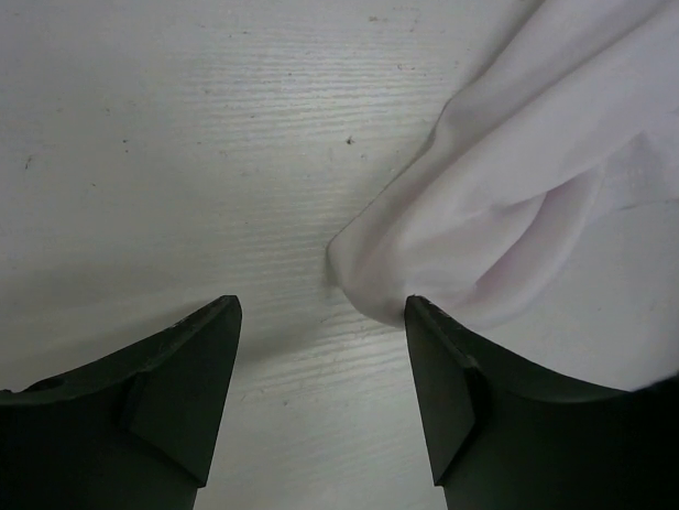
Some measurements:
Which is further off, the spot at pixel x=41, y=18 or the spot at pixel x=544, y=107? the spot at pixel x=544, y=107
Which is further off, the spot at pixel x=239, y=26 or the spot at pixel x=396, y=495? the spot at pixel x=396, y=495
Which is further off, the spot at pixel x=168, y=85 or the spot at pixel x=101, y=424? the spot at pixel x=168, y=85
